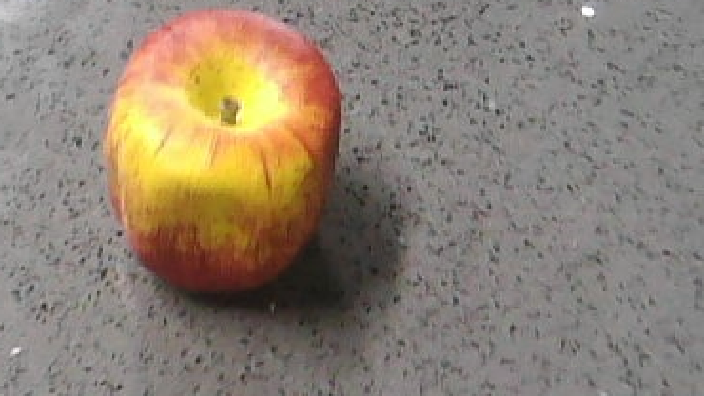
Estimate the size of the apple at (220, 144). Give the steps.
Actual size ≈ 8.2 cm
Edges: (199, 292), (240, 9)
Size in the image = √((240 - 199)² + (292 - 9)²) = 286 px
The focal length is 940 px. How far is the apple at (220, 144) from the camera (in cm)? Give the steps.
Distance from the camera = focal length · actual size / size in the image = 940 · 8.2 / 286 = 27.0 cm
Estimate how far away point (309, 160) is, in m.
0.254
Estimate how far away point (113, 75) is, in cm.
33.2
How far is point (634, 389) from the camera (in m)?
0.307
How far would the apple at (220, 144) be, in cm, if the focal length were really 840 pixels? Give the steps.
Distance from the camera = focal length · actual size / size in the image = 840 · 8.2 / 286 = 24.1 cm
